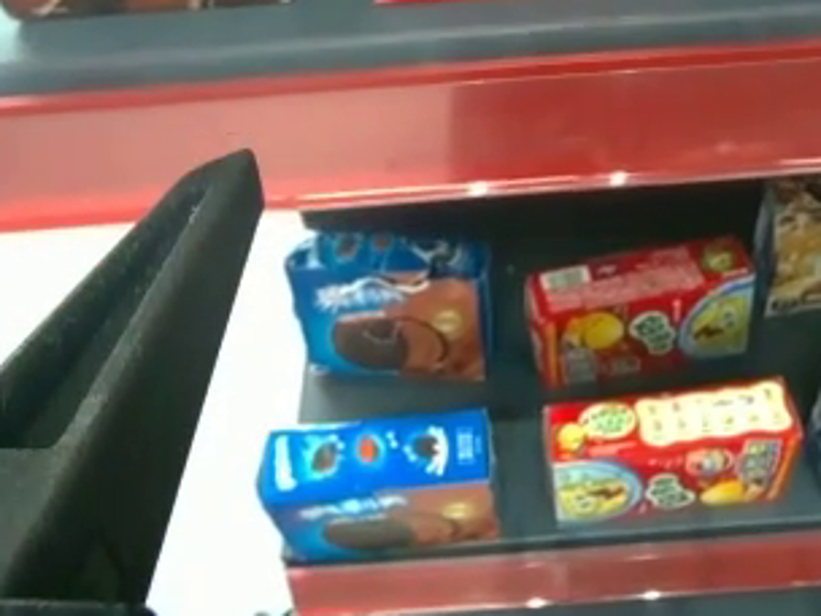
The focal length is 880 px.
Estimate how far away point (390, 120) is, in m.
0.23
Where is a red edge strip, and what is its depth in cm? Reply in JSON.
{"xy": [608, 109], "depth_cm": 22.7}
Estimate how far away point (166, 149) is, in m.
0.23
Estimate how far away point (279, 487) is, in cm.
45.1
